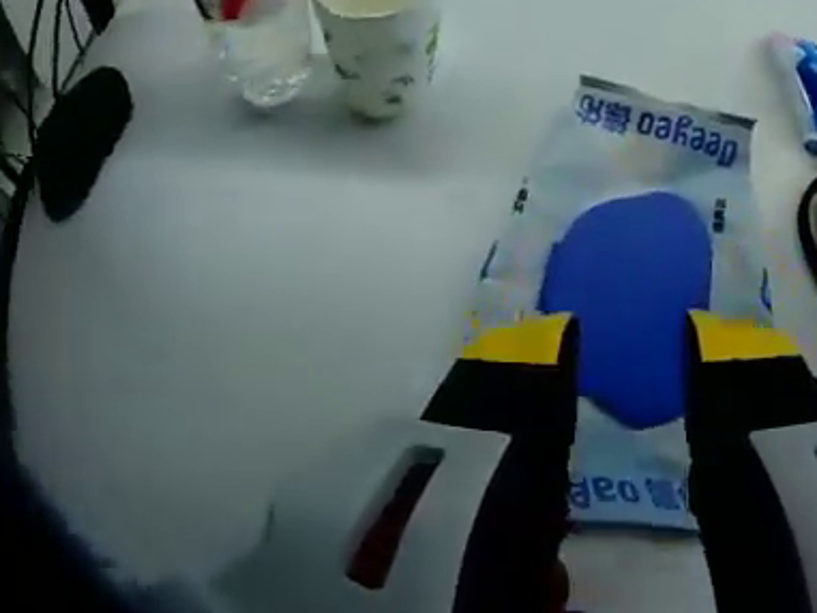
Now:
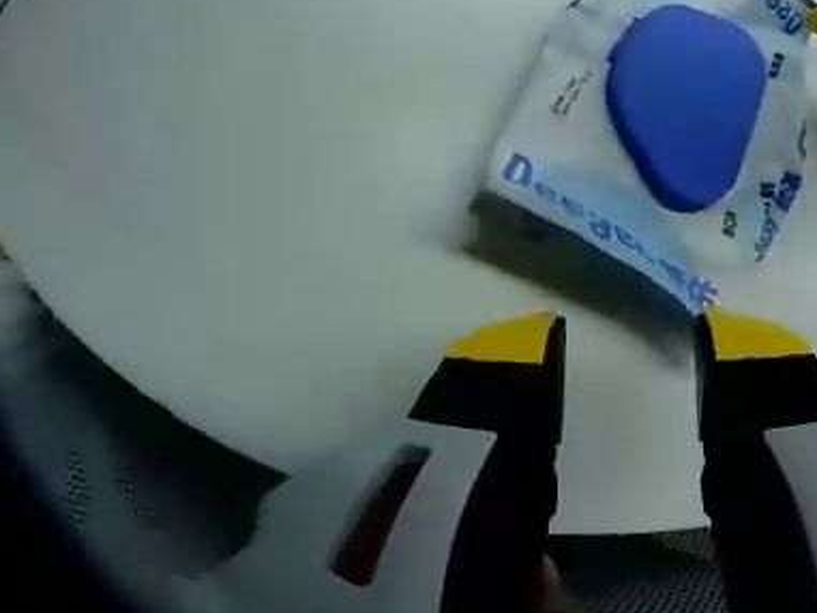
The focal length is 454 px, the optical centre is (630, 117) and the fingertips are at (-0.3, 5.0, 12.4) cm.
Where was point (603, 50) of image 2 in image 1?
[531, 303]
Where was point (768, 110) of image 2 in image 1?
[721, 273]
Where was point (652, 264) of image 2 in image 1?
[638, 501]
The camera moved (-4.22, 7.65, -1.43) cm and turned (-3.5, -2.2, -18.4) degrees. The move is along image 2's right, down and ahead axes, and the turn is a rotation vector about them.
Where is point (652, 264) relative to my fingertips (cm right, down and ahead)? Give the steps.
Same point in image 1: (638, 501)
Lens distortion: too large to triangulate
Depth ~ 13.8 cm
Right of the camera = (x - centre x) * depth / focal length = (652 - 630) * 13.8 / 454 = 0.7 cm
Down from the camera = (y - centre y) * depth / focal length = (264 - 117) * 13.8 / 454 = 4.5 cm
From the fingertips = (right, down, depth) - fingertips = (0.7, 4.5, 13.8) - (-0.3, 5.0, 12.4) = (1.0, -0.5, 1.4) cm
Between the fingers? maybe
